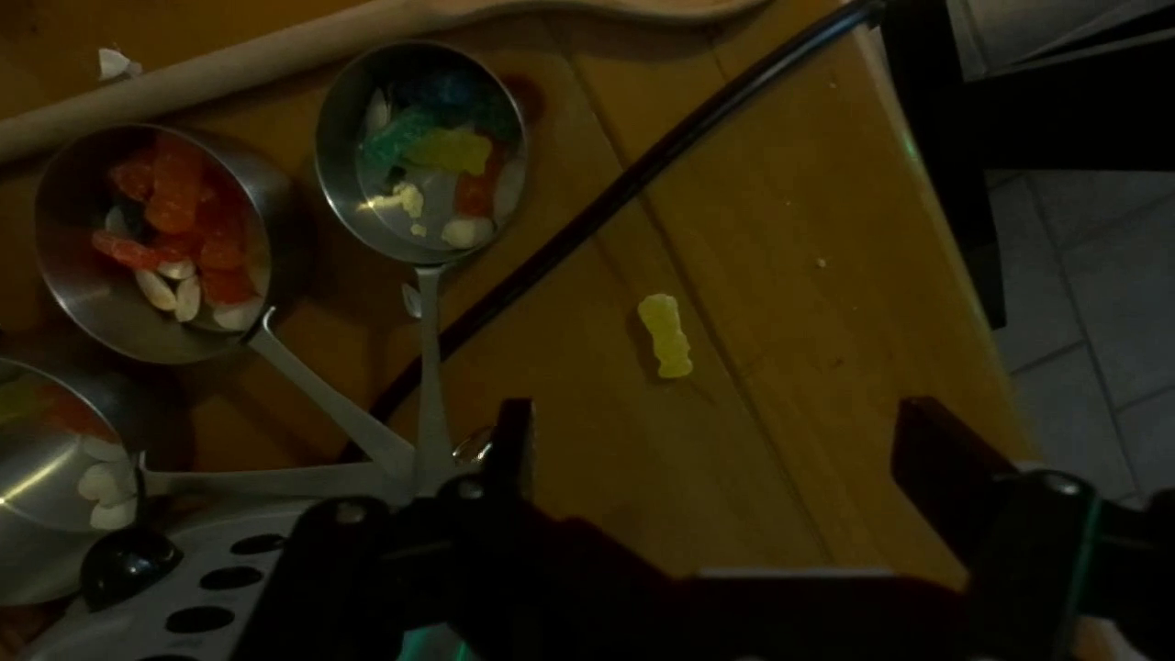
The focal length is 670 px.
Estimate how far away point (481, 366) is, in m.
0.234
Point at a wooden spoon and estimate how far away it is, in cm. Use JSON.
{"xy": [239, 67], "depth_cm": 20.3}
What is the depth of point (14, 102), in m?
0.217
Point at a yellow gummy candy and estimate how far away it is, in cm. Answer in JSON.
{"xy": [658, 306], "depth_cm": 22.2}
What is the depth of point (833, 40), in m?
0.204
